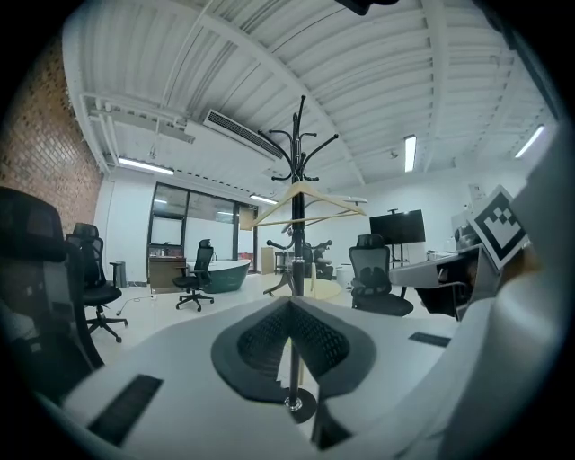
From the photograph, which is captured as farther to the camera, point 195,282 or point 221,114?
point 195,282

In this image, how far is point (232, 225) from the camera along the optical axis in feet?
17.652

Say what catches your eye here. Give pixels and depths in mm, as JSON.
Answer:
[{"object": "stand", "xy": [300, 161], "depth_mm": 640}]

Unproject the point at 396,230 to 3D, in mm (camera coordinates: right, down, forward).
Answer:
(2962, 44, 3177)

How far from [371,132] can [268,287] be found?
4.762m

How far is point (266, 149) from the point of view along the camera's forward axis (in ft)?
8.063

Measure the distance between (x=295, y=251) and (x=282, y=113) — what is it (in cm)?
255.9

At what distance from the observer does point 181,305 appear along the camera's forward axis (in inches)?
82.46

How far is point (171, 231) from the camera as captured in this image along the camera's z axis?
3.598 meters

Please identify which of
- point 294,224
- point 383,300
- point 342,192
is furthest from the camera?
point 342,192

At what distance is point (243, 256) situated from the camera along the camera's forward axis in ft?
18.417

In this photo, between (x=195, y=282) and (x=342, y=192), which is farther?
(x=342, y=192)

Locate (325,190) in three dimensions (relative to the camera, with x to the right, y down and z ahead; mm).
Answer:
(1537, -1602, 5411)

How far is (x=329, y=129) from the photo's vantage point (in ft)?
6.945

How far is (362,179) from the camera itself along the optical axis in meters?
3.828

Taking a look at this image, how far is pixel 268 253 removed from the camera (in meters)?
6.016

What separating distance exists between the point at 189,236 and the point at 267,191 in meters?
3.403

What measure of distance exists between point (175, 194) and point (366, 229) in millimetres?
6506
